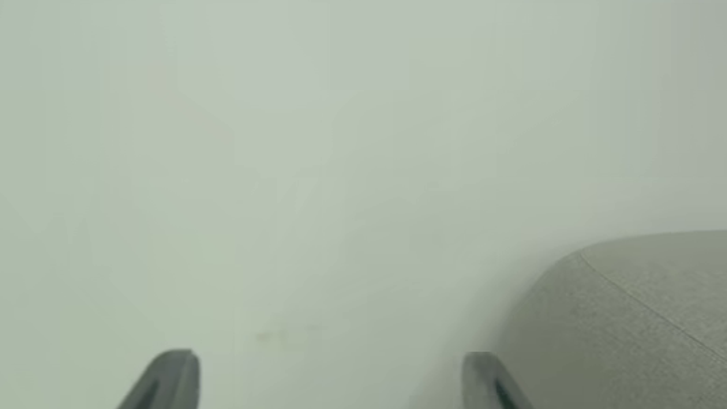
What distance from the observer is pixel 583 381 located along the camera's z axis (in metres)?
0.560

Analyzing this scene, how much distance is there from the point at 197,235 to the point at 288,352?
0.156 meters

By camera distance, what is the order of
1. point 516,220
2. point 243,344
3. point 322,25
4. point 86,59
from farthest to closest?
point 516,220
point 243,344
point 322,25
point 86,59

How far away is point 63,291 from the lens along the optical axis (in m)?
0.514

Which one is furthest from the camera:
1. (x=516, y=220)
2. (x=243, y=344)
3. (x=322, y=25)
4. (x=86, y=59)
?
(x=516, y=220)

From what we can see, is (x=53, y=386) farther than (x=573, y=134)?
No

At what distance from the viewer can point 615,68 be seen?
0.654 metres

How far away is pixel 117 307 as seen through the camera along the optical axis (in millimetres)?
538

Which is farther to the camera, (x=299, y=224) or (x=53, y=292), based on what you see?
(x=299, y=224)

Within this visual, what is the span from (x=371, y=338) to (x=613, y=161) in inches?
11.84

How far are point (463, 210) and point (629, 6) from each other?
0.227m

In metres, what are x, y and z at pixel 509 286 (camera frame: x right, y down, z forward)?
(0.155, 0.089, 0.706)

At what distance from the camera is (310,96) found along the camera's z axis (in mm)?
547

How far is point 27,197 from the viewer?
1.582 feet

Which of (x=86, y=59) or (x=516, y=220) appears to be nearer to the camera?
(x=86, y=59)

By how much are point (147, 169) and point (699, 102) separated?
0.543 m

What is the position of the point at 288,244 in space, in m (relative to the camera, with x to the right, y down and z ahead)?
(-0.066, 0.036, 0.584)

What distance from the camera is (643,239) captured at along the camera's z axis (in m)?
0.663

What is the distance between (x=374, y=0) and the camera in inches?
21.36

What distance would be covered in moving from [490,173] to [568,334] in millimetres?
167

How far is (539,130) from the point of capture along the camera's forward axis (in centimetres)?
64.7

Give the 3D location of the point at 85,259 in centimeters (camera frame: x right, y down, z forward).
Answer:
(-22.3, 4.3, 51.4)

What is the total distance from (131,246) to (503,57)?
35.2 cm
